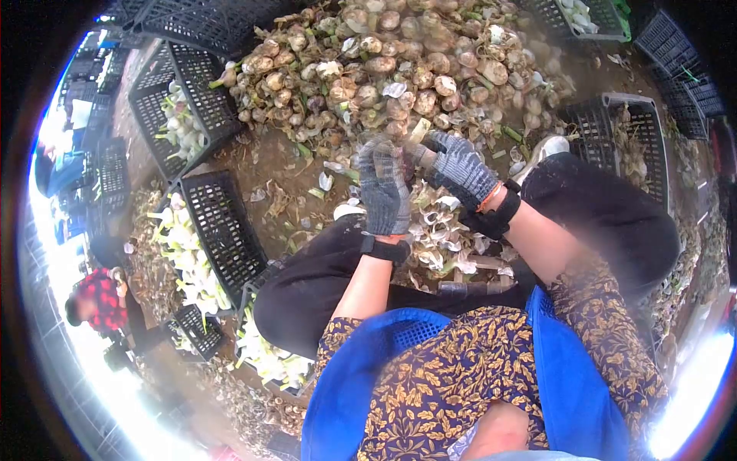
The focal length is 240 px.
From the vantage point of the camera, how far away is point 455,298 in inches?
17.87

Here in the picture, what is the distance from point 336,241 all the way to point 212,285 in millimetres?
413

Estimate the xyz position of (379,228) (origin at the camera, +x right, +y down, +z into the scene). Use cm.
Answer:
(-0.7, -1.2, 29.4)

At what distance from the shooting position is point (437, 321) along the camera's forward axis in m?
0.320

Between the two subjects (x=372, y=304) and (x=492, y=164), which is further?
(x=492, y=164)

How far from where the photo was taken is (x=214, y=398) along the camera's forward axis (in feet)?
3.883

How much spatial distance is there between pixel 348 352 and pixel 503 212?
0.812 feet

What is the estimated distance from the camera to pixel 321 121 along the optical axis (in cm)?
53.4

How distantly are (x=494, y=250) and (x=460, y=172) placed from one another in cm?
45.6

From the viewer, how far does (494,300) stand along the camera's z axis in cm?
44.2

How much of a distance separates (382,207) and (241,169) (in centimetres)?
67.0

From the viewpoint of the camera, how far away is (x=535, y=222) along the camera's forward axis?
0.244 metres

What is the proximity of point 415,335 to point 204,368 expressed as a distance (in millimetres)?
1854

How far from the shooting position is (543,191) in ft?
1.418

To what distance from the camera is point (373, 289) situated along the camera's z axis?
299 mm

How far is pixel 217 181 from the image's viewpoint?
28.35 inches

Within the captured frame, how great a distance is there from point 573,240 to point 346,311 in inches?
12.45

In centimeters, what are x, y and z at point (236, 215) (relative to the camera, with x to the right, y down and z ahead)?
(-52.2, -7.8, 71.0)

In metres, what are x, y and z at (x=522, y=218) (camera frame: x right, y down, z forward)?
(0.166, -0.024, 0.250)
